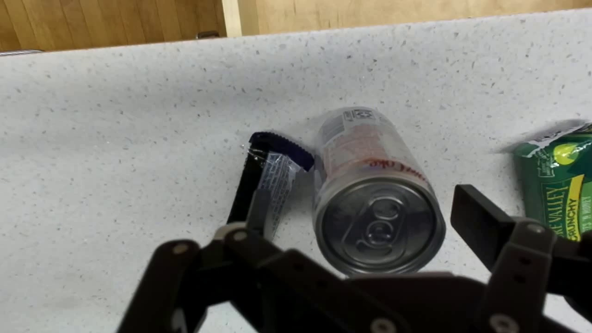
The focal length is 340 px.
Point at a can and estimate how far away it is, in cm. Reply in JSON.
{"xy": [377, 192], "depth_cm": 13.9}
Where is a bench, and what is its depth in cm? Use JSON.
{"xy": [139, 116], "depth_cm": 23.7}
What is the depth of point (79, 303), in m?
0.309
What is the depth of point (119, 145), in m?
0.246
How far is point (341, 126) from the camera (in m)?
0.193
